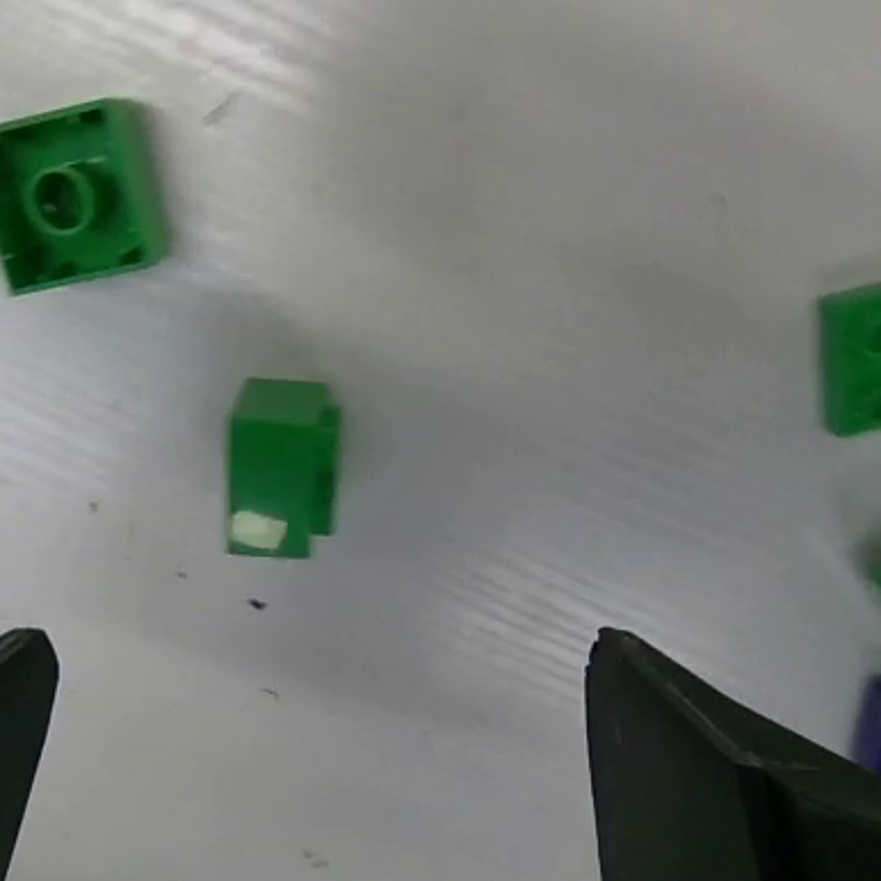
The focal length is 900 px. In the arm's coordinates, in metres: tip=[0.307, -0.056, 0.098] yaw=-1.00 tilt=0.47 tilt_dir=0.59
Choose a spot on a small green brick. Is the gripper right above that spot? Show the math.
Small green brick: pixel (281, 469)
Going straight down, the gripper lands at: (301, 535)
Gap right in the picture: about -0.004 m
Gap up in the picture: about 0.016 m
Picture right, in the arm's axes = (cos(yaw), sin(yaw)) = (cos(-1.00), sin(-1.00)) = (0.540, -0.841)
Picture up, in the arm's axes = (-sin(yaw), cos(yaw)) = (0.841, 0.540)
Move = gap right * picture right + gap up * picture up = -0.004 * (0.540, -0.841) + 0.016 * (0.841, 0.540) = (0.011, 0.012) m
Target = tip + move = (0.307, -0.056) + (0.011, 0.012) = (0.318, -0.044) m
Length of the move = sqrt(0.011^2 + 0.012^2) = 0.016 m
Lined up (within 0.02 m)? 0.016 < 0.02, so yes
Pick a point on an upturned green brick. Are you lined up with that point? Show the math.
Upturned green brick: pixel (62, 197)
Going straight down, the gripper lands at: (301, 535)
Gap right in the picture: about -0.049 m
Gap up in the picture: about 0.068 m
Picture right, in the arm's axes = (cos(yaw), sin(yaw)) = (cos(-1.00), sin(-1.00)) = (0.540, -0.841)
Picture up, in the arm's axes = (-sin(yaw), cos(yaw)) = (0.841, 0.540)
Move = gap right * picture right + gap up * picture up = -0.049 * (0.540, -0.841) + 0.068 * (0.841, 0.540) = (0.031, 0.078) m
Target = tip + move = (0.307, -0.056) + (0.031, 0.078) = (0.338, 0.022) m
Length of the move = sqrt(0.031^2 + 0.078^2) = 0.084 m
Lined up (within 0.02 m)? 0.084 >= 0.02, so no
